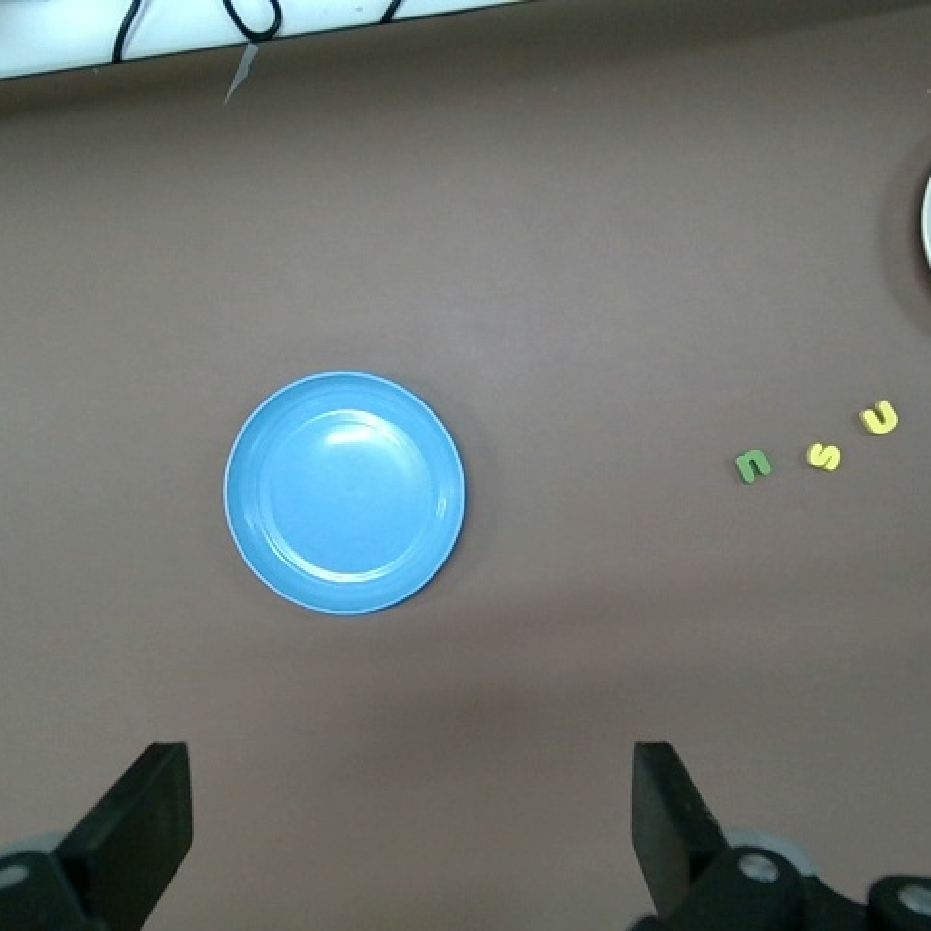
The blue plate measures 197 millimetres across.
